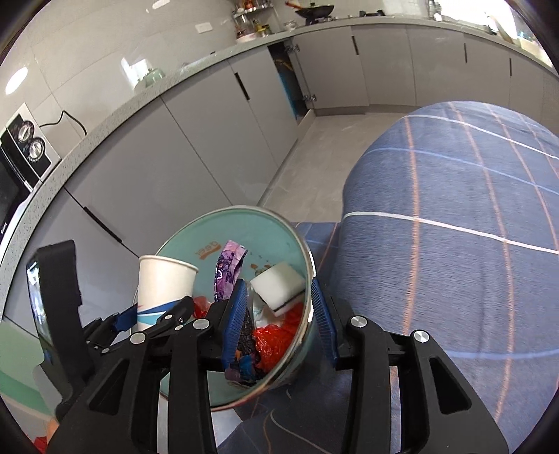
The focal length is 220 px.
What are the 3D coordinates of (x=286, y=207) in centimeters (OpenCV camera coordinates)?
(5.1, -11.2, 108.2)

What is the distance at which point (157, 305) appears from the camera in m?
0.17

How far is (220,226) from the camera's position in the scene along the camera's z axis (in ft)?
0.89

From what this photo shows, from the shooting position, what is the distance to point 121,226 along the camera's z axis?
489mm

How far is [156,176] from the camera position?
567 mm

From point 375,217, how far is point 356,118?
5.322 ft

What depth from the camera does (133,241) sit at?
52.8 centimetres

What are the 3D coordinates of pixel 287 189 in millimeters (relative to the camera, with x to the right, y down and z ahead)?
(59, -220, 1167)

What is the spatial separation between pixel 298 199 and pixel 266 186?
0.587 feet

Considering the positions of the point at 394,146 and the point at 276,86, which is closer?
the point at 394,146

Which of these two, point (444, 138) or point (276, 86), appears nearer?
point (444, 138)

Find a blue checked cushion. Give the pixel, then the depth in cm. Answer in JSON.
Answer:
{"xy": [454, 227], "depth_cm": 12.3}

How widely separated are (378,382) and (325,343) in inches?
1.35

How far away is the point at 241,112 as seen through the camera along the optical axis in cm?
84.7

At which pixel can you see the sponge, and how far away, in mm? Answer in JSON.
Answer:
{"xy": [278, 288], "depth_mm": 248}

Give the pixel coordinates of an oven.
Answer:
(21, 154)

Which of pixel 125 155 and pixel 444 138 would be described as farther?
pixel 125 155

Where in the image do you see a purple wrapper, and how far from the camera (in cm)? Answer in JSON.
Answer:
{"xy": [229, 269], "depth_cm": 25.2}

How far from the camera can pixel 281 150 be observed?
119.1 cm

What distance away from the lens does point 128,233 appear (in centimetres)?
51.1

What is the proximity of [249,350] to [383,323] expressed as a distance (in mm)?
213
